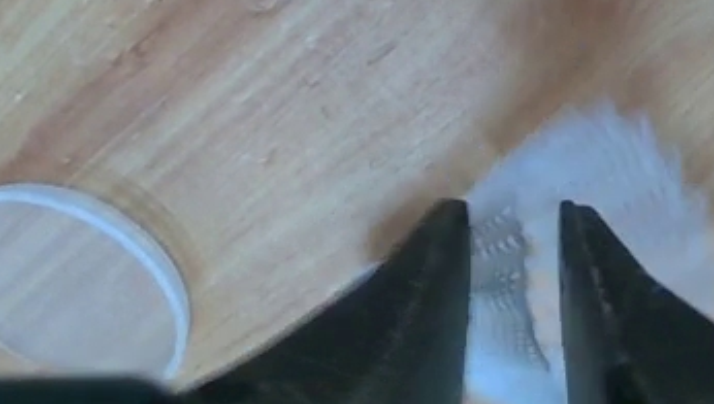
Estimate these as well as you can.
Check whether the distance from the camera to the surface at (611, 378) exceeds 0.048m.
yep
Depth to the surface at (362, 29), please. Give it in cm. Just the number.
17.9
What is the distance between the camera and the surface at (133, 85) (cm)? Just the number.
20.1
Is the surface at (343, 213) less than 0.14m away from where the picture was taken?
nope
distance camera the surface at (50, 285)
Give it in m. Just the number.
0.239
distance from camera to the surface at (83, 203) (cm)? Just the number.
22.2
